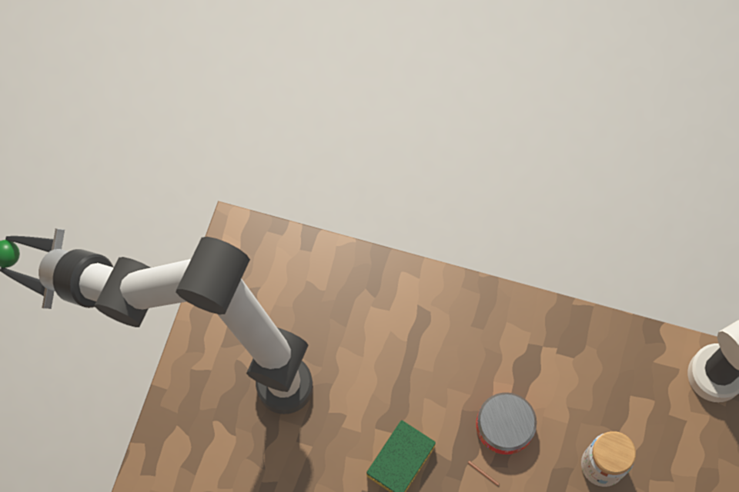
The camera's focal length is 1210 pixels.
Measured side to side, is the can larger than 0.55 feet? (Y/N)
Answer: N
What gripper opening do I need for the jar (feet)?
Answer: 0.2
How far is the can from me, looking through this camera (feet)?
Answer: 5.6
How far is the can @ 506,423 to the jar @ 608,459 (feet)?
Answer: 0.5
